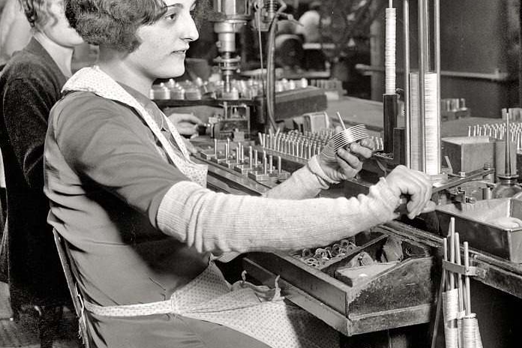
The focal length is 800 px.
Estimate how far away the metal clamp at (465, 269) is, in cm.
145.3
